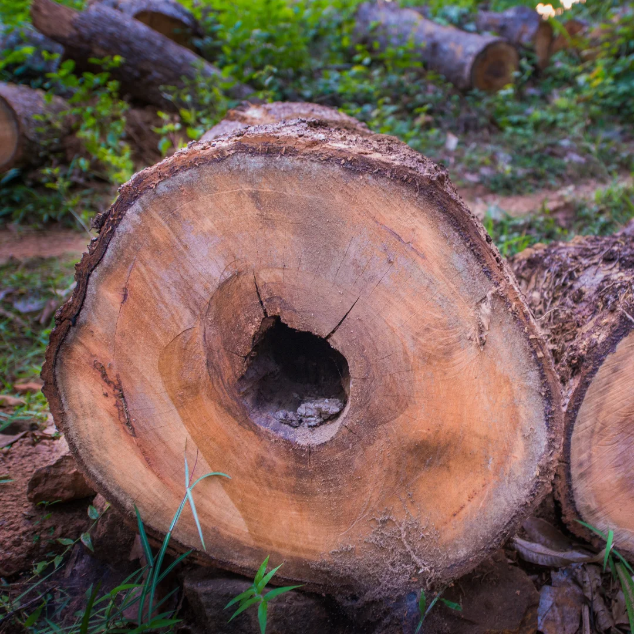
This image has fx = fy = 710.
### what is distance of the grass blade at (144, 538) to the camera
around 82 centimetres

